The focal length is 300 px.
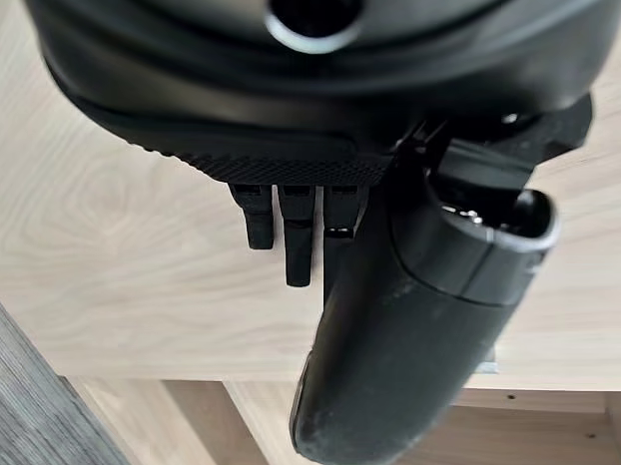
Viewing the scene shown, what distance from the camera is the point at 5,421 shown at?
1.623 ft

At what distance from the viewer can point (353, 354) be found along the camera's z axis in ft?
0.225

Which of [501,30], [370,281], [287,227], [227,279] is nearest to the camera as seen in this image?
[501,30]

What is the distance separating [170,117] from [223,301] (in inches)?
7.62

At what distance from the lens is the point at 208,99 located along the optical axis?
0.166 ft

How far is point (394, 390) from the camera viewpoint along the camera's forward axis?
2.69 inches

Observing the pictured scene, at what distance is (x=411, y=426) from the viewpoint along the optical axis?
0.073 meters

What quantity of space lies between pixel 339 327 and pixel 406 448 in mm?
43

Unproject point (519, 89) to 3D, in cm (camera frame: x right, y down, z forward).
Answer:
(3.1, -2.1, 4.4)

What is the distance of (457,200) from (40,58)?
0.887 ft

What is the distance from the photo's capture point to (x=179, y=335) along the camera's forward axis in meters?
0.257

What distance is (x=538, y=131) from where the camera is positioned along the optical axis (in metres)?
0.050

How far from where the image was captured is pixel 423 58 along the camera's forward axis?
1.67 inches

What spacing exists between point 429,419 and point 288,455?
34.8cm

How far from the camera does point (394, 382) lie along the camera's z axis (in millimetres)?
67

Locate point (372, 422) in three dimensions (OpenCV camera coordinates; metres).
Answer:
(0.016, 0.049, 0.075)

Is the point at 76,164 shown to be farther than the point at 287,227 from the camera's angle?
Yes

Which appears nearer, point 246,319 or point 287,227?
point 287,227

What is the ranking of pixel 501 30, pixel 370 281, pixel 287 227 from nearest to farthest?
1. pixel 501 30
2. pixel 370 281
3. pixel 287 227

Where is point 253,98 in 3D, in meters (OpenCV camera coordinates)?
(-0.009, -0.021, 0.050)

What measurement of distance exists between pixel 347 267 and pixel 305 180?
2.7 centimetres

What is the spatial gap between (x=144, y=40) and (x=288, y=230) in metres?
0.125

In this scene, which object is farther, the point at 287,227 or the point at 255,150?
the point at 287,227
